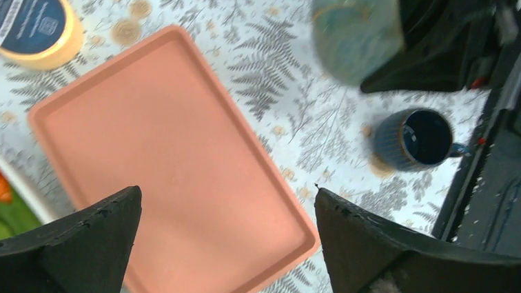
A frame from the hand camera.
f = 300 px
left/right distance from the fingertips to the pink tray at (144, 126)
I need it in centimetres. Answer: Should be 11.0 centimetres left.
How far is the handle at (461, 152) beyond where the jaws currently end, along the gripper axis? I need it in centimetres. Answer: About 17.1 centimetres.
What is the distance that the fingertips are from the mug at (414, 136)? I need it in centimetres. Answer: 39.6 centimetres away.
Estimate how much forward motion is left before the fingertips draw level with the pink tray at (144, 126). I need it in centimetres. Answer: I'd say 19.7 centimetres.
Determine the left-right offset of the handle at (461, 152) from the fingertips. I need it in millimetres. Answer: It's 305 millimetres right.
